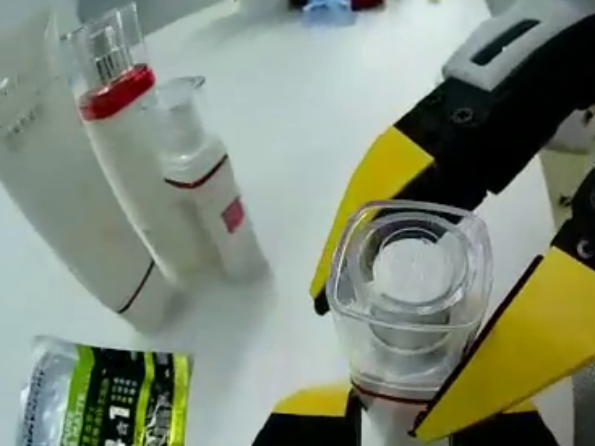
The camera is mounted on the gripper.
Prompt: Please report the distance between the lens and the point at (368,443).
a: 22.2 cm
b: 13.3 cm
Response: b

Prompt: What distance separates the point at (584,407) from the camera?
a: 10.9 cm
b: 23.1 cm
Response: a

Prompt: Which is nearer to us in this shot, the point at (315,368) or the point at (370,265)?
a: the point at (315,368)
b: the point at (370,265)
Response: b

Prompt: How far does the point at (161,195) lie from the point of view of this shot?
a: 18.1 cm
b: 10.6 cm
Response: a

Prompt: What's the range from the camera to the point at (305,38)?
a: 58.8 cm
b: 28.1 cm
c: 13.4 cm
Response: a

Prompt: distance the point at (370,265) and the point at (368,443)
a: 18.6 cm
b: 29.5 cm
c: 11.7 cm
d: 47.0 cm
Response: c

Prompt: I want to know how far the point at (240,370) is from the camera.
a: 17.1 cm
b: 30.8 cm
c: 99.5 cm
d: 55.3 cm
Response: a

